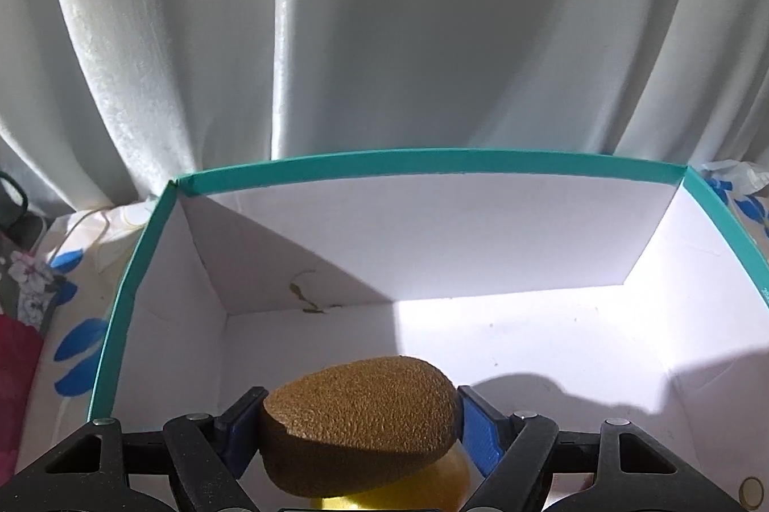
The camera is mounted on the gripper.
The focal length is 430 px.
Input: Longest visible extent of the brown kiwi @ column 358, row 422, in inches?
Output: Lengthwise, the brown kiwi @ column 358, row 422 comes in at around 2.4 in.
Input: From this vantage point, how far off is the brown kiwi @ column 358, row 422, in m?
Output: The z-distance from the camera to the brown kiwi @ column 358, row 422 is 0.114 m.
